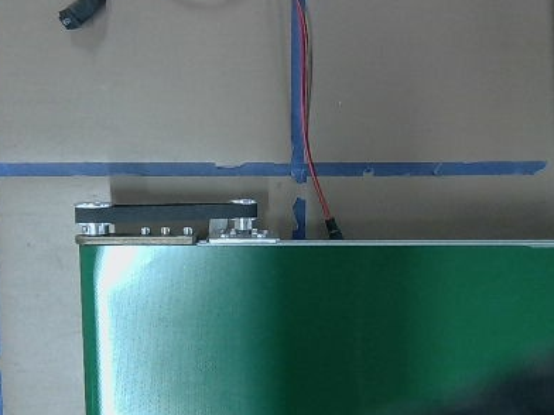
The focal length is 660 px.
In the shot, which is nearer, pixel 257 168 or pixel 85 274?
pixel 85 274

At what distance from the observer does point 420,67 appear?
500mm

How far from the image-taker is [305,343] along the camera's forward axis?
1.437 ft

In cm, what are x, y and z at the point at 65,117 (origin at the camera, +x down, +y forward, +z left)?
(-6.8, 49.0, 15.9)

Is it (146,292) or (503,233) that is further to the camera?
(503,233)

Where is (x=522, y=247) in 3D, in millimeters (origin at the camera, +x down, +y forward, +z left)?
(27, 440, -160)

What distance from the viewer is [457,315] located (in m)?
0.441

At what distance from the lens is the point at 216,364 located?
1.431ft

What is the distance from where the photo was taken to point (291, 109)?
1.631ft

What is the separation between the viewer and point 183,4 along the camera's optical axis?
0.488m

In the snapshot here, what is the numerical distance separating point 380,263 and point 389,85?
143mm

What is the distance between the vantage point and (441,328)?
0.441 metres

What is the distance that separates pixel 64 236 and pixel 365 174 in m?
0.235

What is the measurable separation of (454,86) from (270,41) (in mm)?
140

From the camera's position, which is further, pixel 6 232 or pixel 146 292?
pixel 6 232

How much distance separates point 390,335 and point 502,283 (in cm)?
8.1

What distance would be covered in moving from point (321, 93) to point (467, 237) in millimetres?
156

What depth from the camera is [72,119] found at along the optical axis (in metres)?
0.491

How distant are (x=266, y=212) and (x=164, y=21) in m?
0.160

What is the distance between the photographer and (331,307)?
437mm

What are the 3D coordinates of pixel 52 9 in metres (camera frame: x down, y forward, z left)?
(-0.146, 0.484, 0.165)
